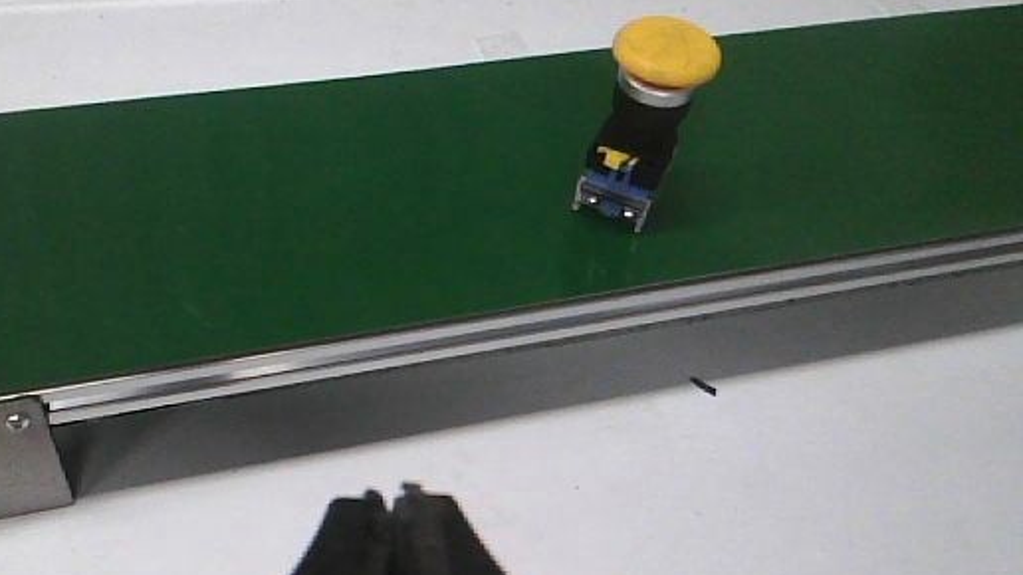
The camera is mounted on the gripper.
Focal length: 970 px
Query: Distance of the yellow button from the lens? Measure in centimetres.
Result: 34.4 cm
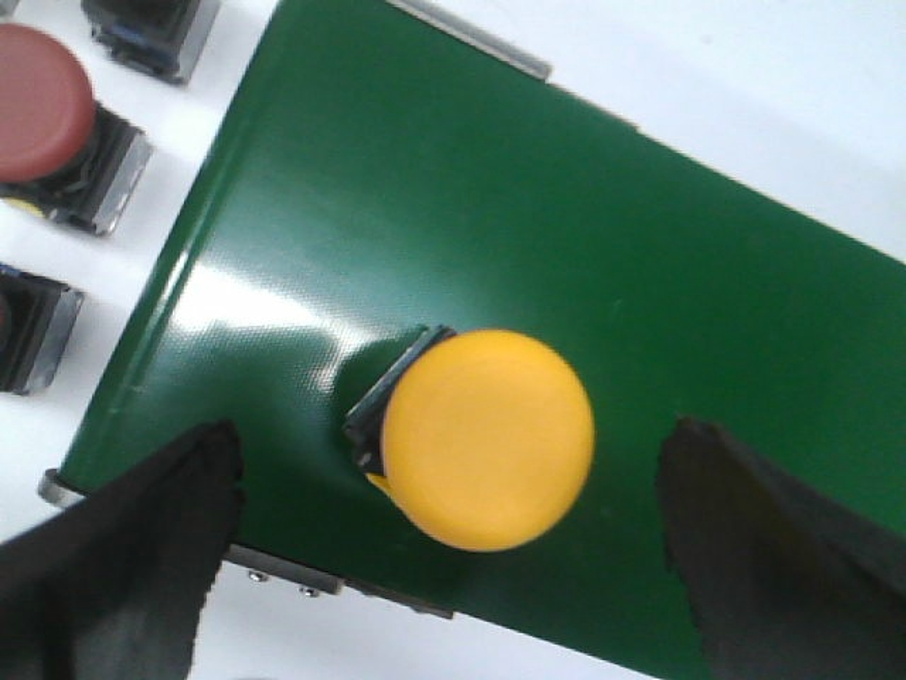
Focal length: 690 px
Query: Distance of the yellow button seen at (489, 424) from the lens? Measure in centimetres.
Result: 13.2 cm
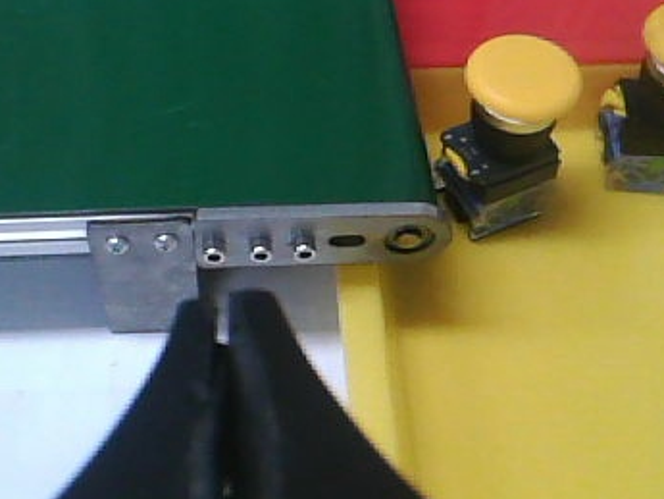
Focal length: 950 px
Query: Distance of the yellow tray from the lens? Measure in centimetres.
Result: 32.6 cm
